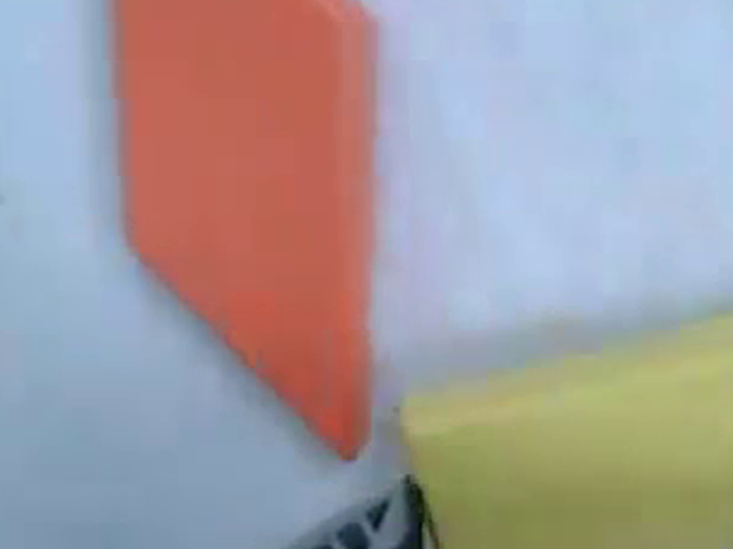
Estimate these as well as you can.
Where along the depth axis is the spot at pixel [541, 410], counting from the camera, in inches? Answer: The depth is 4.3 inches.
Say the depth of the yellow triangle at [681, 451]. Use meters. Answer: The yellow triangle at [681, 451] sits about 0.113 meters away.
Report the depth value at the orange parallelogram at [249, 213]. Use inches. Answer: It's 4.7 inches away.
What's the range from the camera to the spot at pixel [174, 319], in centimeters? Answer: Roughly 13.6 centimeters.
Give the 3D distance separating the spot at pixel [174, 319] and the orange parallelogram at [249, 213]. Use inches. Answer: It's about 0.9 inches.
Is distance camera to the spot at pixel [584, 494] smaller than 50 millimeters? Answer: no
